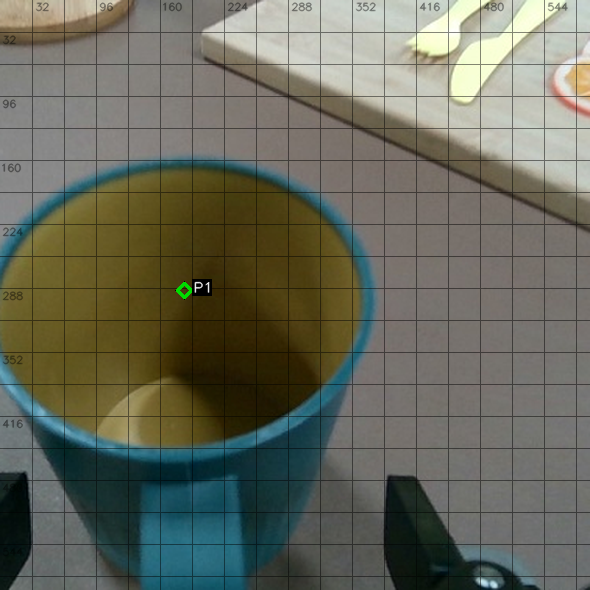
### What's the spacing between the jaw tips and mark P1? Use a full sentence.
Mark P1 is located 6.5 centimeters from the end effector's fingertips.

